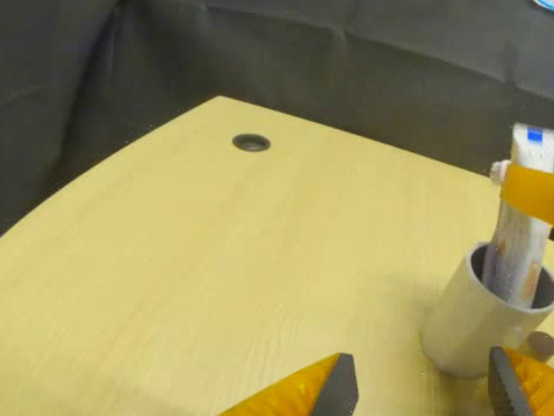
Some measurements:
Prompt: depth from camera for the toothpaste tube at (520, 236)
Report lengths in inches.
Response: Approx. 7.9 in

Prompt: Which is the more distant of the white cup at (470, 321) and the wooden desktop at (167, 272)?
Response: The wooden desktop

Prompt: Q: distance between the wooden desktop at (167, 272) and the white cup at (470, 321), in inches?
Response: Approx. 10.8 in

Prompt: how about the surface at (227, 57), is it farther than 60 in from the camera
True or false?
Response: False

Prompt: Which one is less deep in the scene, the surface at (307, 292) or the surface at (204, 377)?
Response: The surface at (204, 377)

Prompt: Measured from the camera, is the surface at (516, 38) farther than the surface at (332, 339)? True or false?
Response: True

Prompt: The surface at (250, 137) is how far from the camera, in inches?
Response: Approx. 24.9 in

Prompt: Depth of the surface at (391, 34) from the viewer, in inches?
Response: Approx. 23.4 in

